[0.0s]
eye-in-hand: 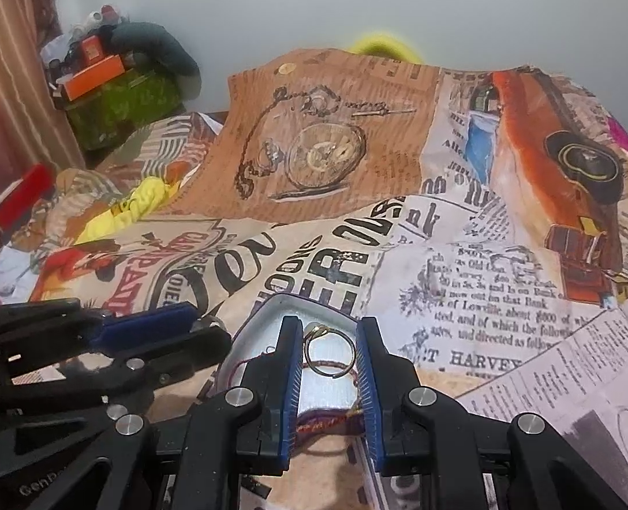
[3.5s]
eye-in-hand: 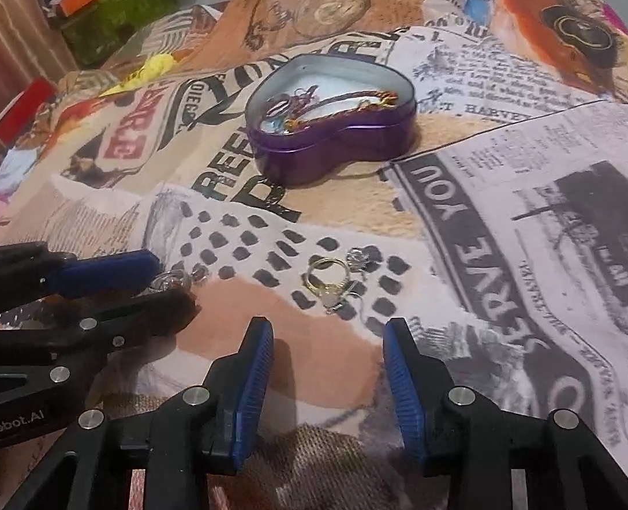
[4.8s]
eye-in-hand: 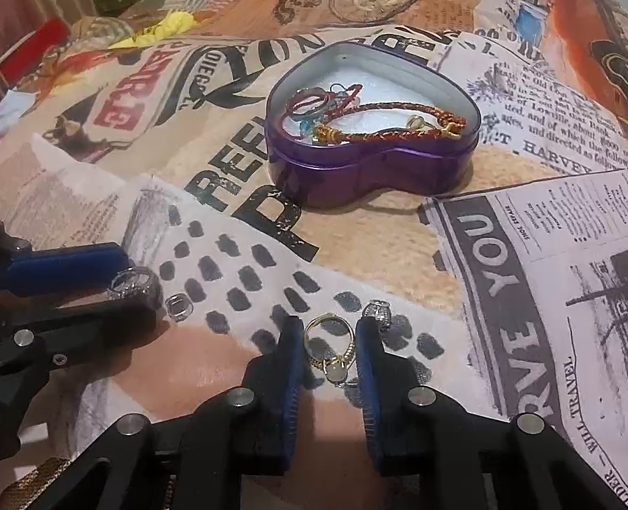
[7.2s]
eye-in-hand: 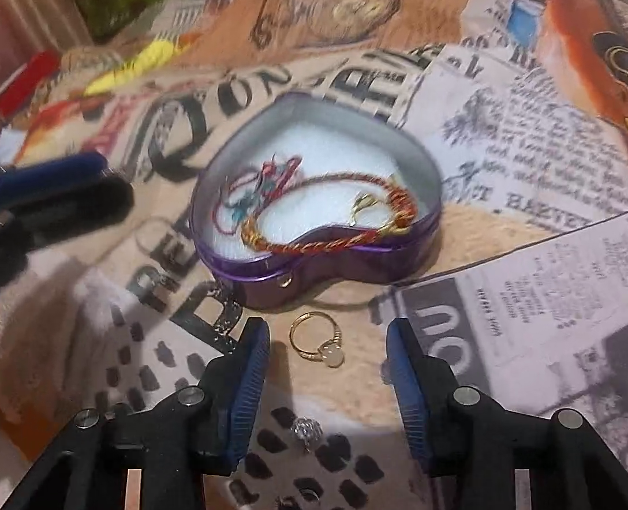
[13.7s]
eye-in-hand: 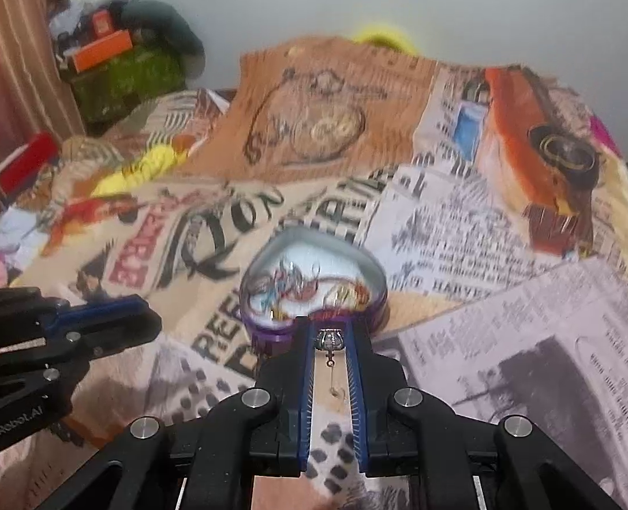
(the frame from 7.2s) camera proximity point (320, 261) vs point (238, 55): point (320, 261)
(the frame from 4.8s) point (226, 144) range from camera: 172 millimeters
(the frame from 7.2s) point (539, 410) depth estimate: 101 millimeters
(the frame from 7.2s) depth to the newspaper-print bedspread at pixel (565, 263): 131 millimeters
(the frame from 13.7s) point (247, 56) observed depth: 667 millimeters
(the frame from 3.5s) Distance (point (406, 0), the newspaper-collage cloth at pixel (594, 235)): 439 millimeters
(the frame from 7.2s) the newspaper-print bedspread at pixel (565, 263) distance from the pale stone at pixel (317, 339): 115 millimeters
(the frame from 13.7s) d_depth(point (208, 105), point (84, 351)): 844 millimeters
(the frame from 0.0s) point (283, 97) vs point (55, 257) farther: point (283, 97)
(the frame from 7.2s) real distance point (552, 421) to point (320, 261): 93 millimeters
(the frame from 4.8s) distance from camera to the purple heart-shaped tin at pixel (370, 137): 131 millimeters
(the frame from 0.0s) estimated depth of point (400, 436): 70 millimeters
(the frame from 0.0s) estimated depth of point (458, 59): 1099 millimeters
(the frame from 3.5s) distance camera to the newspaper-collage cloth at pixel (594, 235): 136 millimeters
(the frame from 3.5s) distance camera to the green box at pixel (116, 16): 1090 millimeters
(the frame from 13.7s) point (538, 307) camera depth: 230 millimeters
